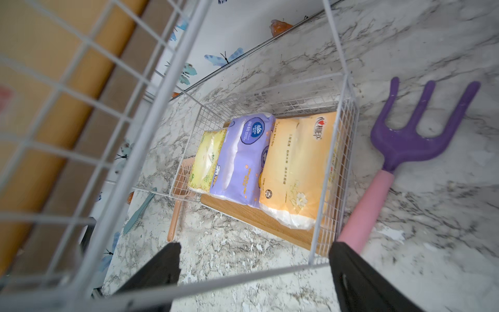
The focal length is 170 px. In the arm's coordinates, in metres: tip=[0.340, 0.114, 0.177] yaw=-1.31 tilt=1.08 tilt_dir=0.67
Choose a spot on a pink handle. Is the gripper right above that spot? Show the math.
Pink handle: at (368, 212)
Where the gripper would land: (314, 254)
Offset right in the image: about 0.048 m
Offset up in the image: about 0.039 m
Image right, in the arm's axes = (cos(yaw), sin(yaw)) = (cos(-1.31), sin(-1.31)) = (0.258, -0.966)
Image up, in the arm's axes = (-sin(yaw), cos(yaw)) = (0.966, 0.258)
Move = offset right * image right + offset up * image up = 0.048 * (0.258, -0.966) + 0.039 * (0.966, 0.258) = (0.050, -0.036) m
Target = tip + move = (0.340, 0.114) + (0.050, -0.036) = (0.390, 0.078) m
Distance to move = sqrt(0.050^2 + (-0.036)^2) = 0.062 m
Lined up (within 0.02 m)? 0.062 >= 0.02, so no
